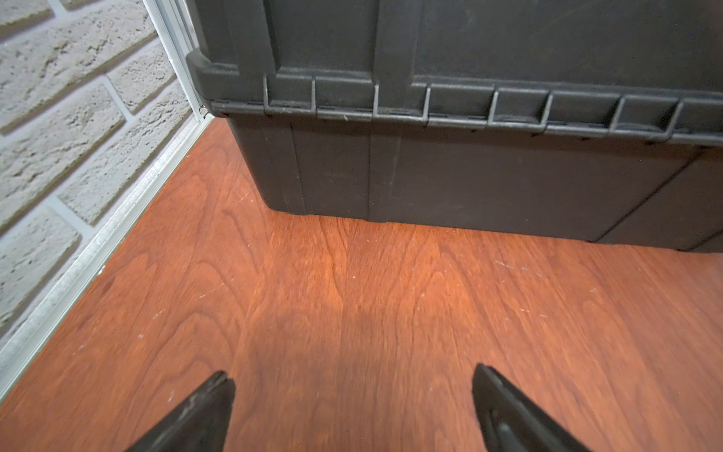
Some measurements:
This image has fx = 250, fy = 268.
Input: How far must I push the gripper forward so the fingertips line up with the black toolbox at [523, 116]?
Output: 7.4 cm.
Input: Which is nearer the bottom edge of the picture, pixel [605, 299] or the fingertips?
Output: The fingertips.
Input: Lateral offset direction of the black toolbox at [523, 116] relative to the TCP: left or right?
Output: Right.
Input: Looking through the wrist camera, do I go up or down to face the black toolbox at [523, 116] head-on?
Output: Up.
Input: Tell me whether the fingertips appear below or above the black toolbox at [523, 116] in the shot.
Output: Below.
